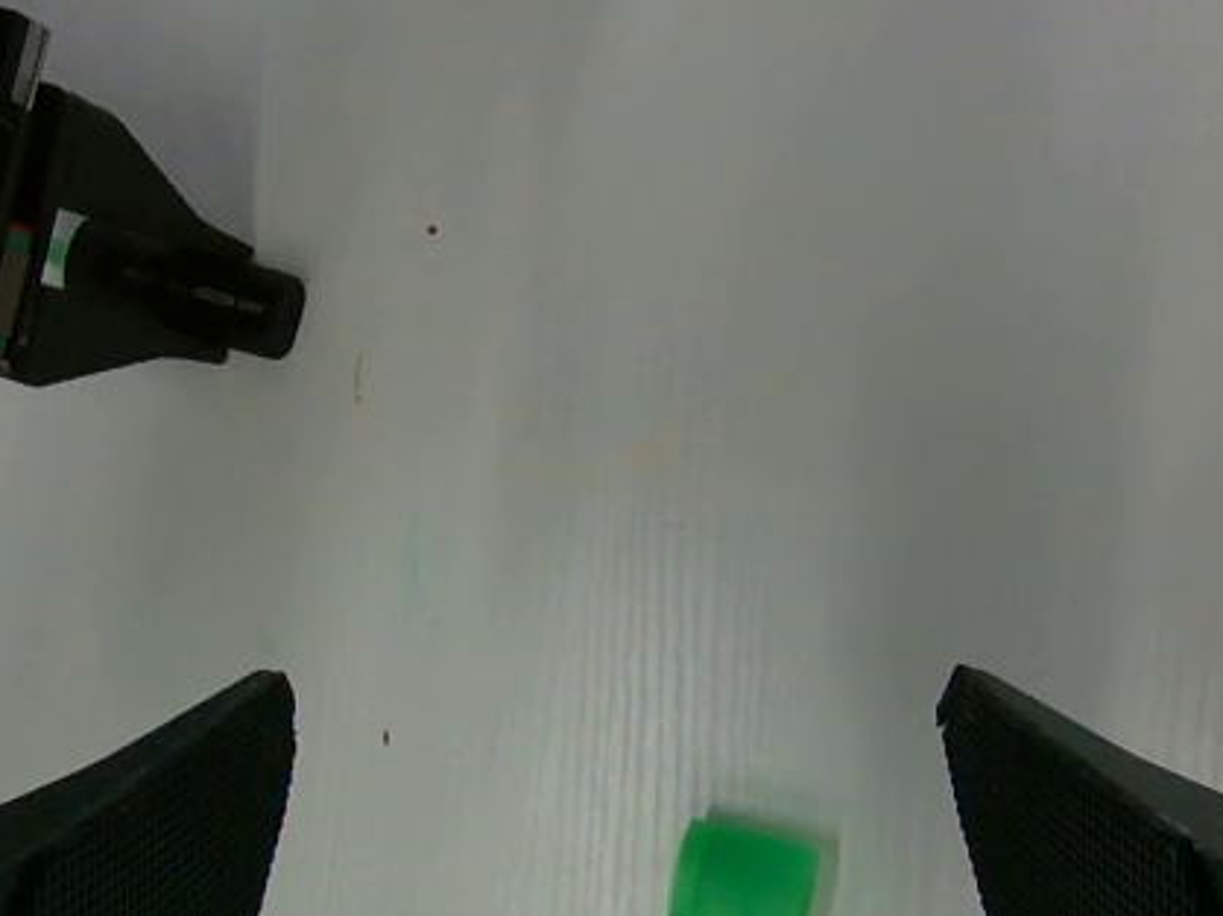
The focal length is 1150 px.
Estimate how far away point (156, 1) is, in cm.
34.4
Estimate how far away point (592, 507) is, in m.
0.290
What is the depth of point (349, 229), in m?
0.318
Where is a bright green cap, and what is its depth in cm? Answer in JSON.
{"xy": [747, 888], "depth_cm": 26.2}
